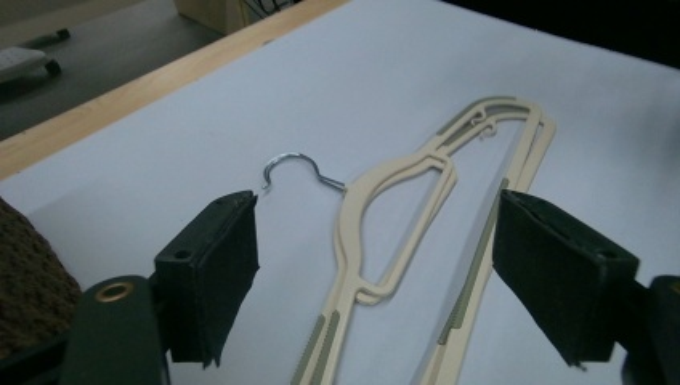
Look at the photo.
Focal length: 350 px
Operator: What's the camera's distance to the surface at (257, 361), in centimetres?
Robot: 22.1cm
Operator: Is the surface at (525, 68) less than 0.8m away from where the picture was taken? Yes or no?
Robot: yes
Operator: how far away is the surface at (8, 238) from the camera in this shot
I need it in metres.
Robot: 0.200m
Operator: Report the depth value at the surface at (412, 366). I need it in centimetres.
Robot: 21.9cm
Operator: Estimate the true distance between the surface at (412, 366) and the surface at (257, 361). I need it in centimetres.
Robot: 9.9cm
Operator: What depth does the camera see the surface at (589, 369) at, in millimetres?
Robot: 217mm
